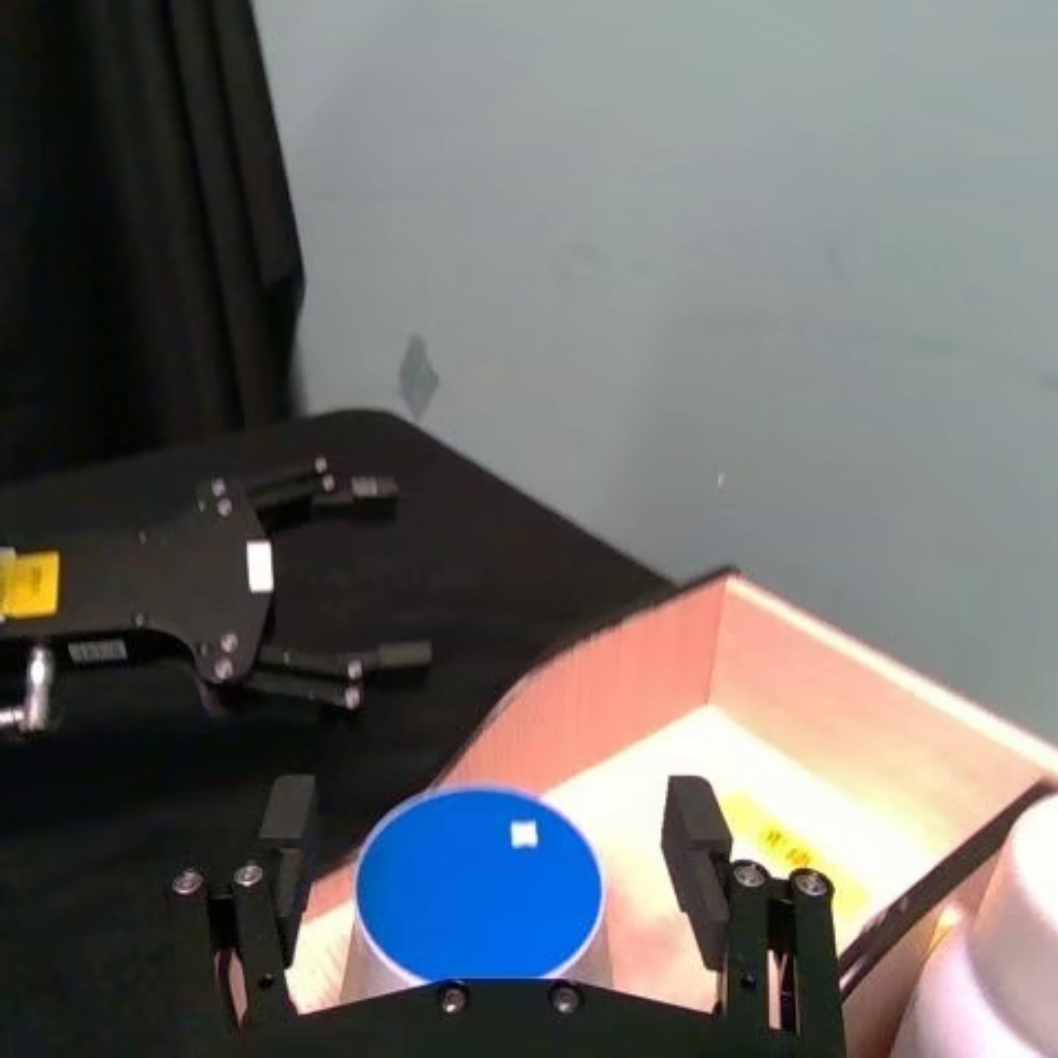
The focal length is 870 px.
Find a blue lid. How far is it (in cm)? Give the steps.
Location: (479, 889)
Edges: (355, 888), (599, 878)
Size in the image = sqrt((599 - 355)^2 + (888 - 878)^2) = 244 px
Physical size ≈ 5.2 cm
Depth = focal length * physical size / size in the image = 870 * 5.2 / 244 = 18.5 cm
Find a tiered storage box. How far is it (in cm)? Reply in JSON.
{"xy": [807, 664], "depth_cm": 26.9}
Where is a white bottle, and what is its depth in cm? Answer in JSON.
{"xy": [1052, 929], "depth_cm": 11.8}
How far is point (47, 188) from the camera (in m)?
0.789
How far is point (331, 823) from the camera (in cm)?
37.8
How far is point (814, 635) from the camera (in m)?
0.264
